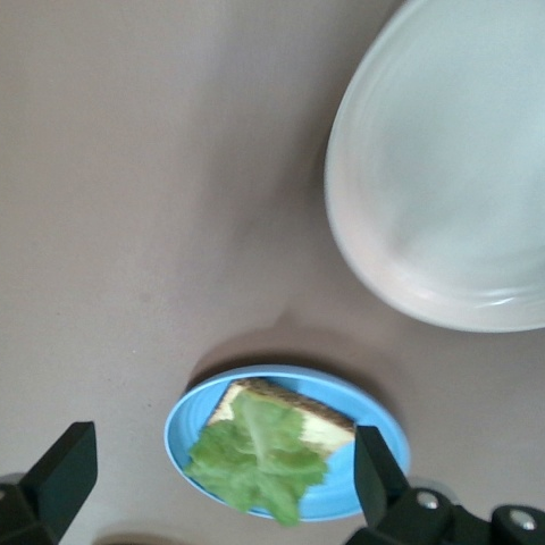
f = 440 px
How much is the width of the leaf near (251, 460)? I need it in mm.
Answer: approximately 99 millimetres
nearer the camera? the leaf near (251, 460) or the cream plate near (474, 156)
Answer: the cream plate
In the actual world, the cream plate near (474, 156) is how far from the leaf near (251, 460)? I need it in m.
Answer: approximately 0.274 metres
